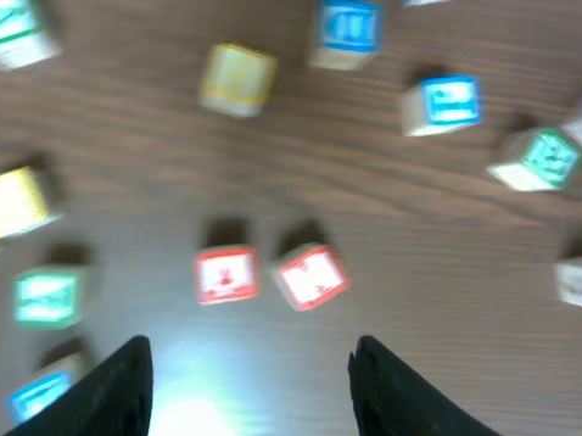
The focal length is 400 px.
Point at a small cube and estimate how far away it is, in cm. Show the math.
Pixel: (442, 104)
Edges: (436, 79), (444, 132)
Size in pixels = sqrt((444 - 436)^2 + (132 - 79)^2) = 54 px
Actual size: about 3.2 cm
Distance = focal length * actual size / size in pixels = 400 * 3.2 / 54 = 23.7 cm
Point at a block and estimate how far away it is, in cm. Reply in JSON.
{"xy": [239, 74], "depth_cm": 22.4}
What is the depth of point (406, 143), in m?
0.268
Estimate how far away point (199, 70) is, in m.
0.252
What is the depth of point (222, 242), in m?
0.256
